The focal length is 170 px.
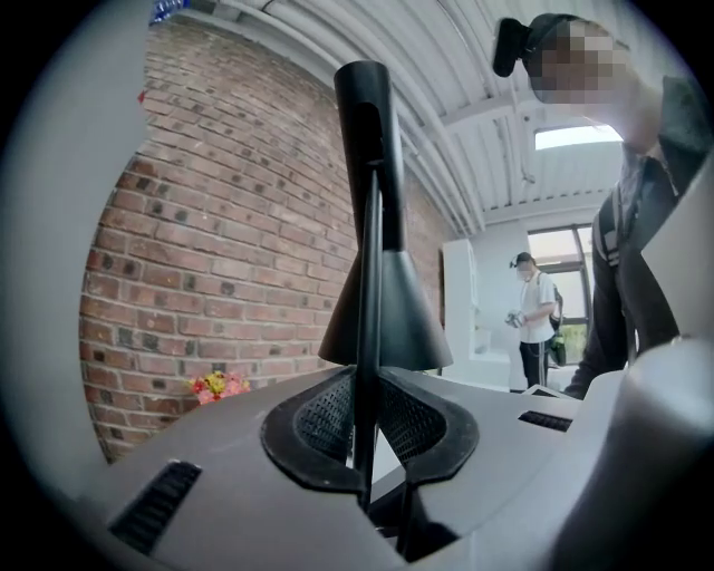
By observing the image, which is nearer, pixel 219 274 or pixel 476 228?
pixel 219 274

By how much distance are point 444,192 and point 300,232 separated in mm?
1760

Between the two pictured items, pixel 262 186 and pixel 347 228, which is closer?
pixel 262 186

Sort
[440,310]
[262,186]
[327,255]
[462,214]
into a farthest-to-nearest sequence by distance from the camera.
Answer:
[462,214], [440,310], [327,255], [262,186]

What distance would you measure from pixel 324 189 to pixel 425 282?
1.047m

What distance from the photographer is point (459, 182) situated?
5.033 ft

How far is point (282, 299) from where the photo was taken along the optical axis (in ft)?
1.726

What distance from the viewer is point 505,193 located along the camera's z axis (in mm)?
1723

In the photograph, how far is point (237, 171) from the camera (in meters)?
0.412

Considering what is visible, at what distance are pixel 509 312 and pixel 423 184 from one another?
6.170 ft

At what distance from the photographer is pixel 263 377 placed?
451mm

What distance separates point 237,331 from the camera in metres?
0.414

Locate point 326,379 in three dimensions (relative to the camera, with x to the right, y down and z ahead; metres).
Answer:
(-0.019, 0.053, 0.088)

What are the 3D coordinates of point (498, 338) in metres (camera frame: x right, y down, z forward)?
(1.881, 0.720, 1.869)

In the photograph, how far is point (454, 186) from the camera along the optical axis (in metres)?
1.493

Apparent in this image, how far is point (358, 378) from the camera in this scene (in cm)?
9.6

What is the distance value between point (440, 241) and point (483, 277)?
1093 millimetres
